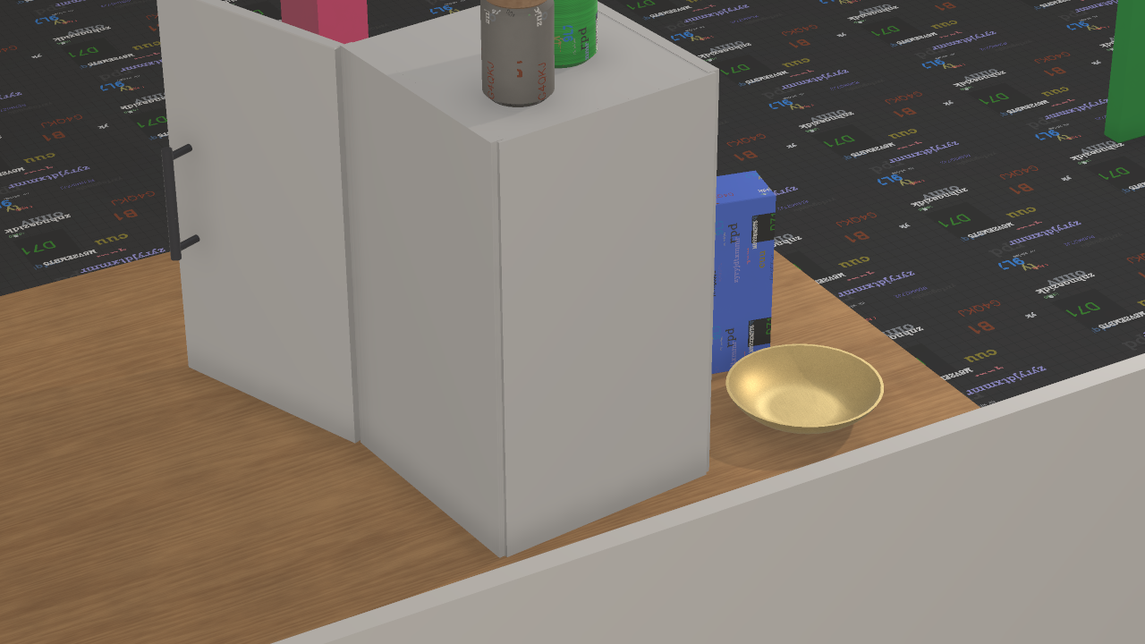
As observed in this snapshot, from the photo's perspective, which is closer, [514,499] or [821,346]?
[514,499]

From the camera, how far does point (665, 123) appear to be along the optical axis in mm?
2476

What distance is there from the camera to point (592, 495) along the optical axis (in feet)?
8.603

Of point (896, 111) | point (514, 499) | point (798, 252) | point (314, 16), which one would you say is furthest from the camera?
point (896, 111)

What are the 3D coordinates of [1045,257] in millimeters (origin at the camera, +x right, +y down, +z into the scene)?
(808, -111, 4738)

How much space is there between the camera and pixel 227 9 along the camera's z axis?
8.560ft

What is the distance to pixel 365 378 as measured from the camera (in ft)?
8.876

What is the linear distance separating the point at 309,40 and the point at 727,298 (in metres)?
0.539

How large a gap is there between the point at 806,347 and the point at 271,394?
0.550 metres

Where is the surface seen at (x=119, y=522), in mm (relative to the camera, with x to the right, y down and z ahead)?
(-431, 191, 2639)

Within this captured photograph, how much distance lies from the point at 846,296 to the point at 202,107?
210.8 centimetres

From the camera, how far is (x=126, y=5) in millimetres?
5656

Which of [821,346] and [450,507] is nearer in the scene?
[450,507]

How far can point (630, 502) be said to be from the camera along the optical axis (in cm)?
265.7

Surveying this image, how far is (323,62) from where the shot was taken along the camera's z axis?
255.0 centimetres

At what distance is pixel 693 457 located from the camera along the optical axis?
2.685 m

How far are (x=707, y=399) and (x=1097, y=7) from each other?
319.4 centimetres
